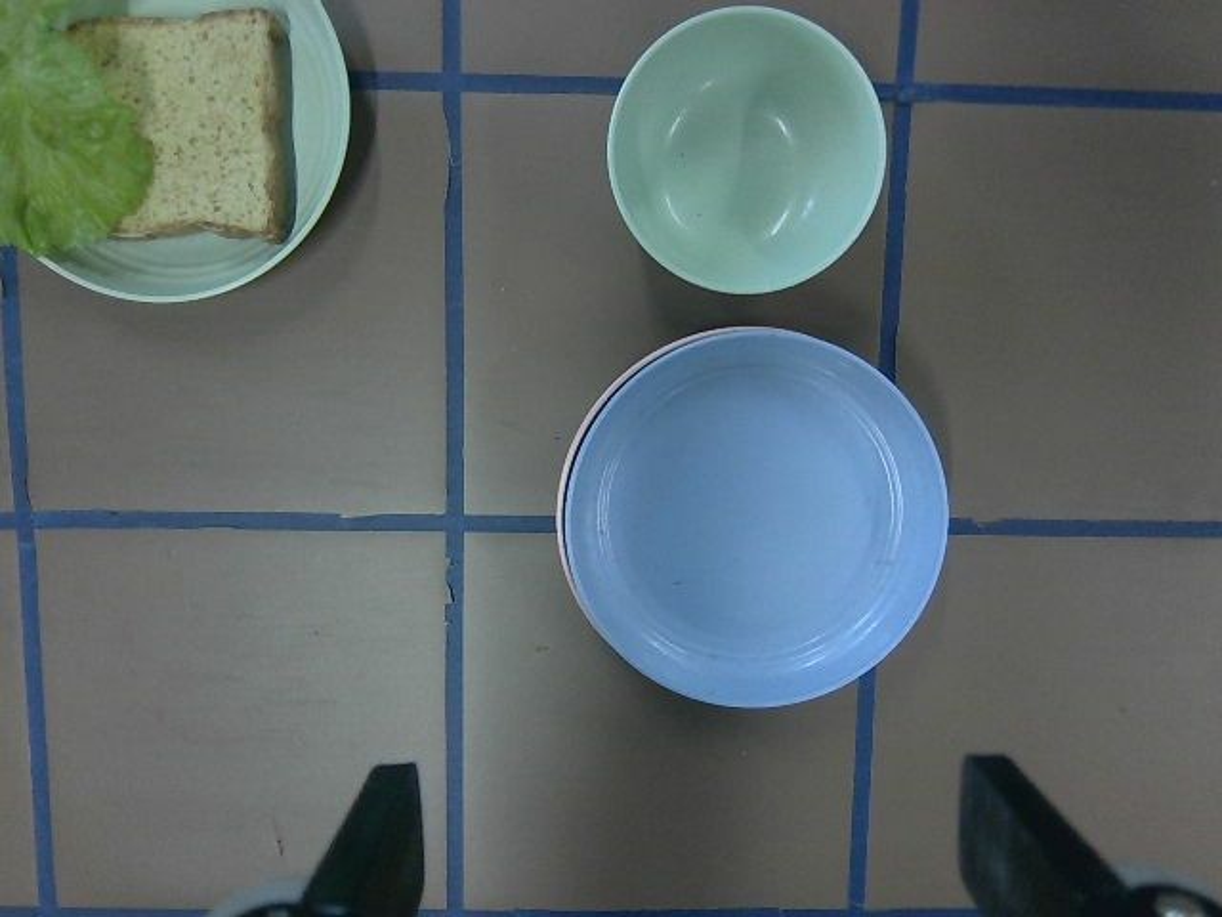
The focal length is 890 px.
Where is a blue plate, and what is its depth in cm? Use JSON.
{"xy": [753, 520], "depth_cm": 49.9}
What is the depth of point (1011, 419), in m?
0.502
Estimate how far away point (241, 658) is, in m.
0.510
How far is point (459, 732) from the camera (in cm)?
52.2
